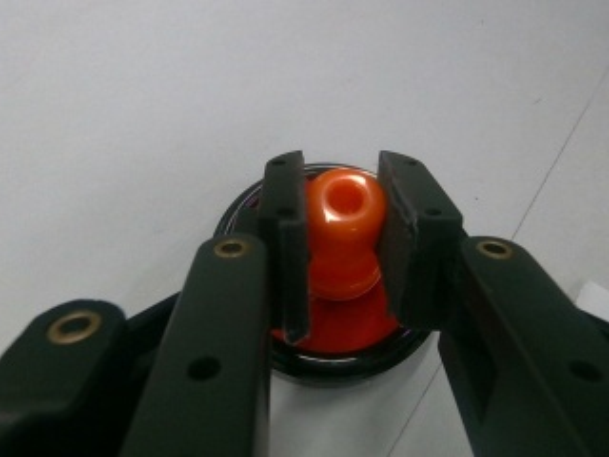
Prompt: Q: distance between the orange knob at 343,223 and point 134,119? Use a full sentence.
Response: As the crow flies, the orange knob at 343,223 to point 134,119 is 11 cm.

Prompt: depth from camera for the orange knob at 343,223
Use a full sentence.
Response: The distance from the camera to the orange knob at 343,223 is 9 cm.

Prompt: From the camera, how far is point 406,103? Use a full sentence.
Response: Measured from the camera, point 406,103 is 17 cm away.

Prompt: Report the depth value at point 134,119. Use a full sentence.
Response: From where the picture was taken, point 134,119 is about 16 cm away.

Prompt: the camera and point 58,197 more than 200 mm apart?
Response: Nope

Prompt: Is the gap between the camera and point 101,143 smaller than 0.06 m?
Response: Nope

